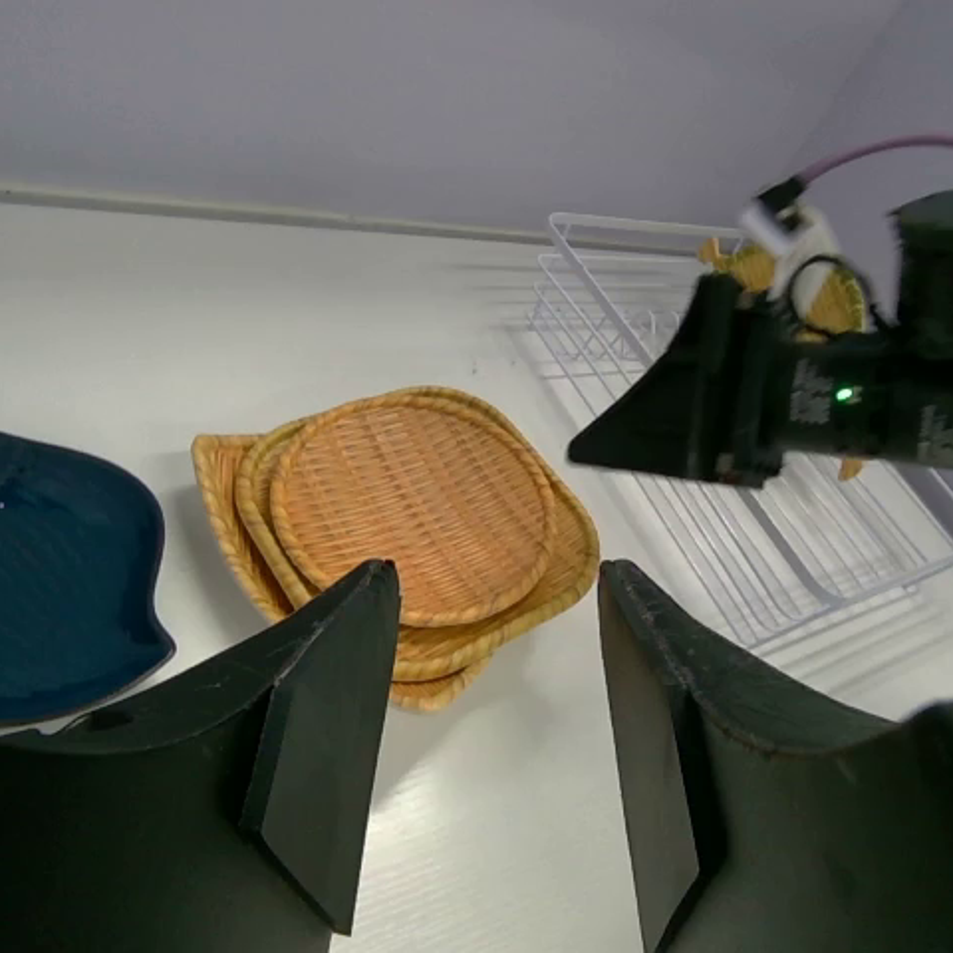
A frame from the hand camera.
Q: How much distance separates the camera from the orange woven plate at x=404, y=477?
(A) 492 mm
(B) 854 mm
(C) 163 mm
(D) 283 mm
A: (A)
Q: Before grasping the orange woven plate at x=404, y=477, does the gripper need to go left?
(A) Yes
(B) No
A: (A)
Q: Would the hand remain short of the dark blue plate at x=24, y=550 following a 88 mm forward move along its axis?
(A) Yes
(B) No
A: (A)
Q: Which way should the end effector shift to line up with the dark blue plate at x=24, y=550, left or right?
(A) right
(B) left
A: (B)
